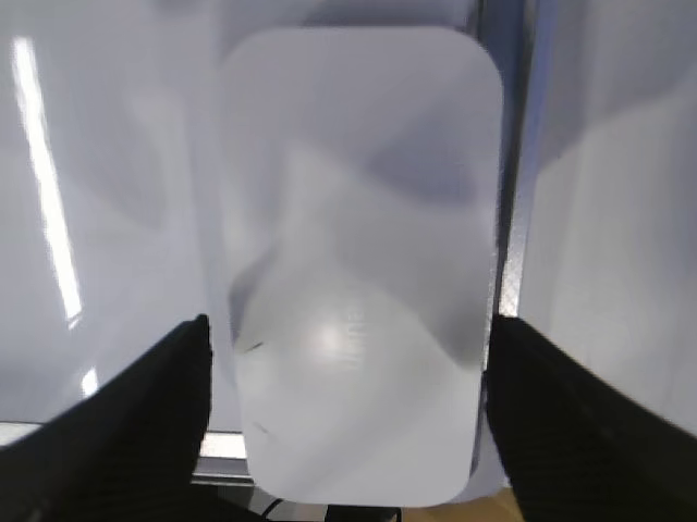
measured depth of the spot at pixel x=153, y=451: 8.7 cm.
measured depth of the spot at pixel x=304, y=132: 11.7 cm.
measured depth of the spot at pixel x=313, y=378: 13.5 cm.
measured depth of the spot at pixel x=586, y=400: 8.3 cm.
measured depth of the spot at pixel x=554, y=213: 15.6 cm.
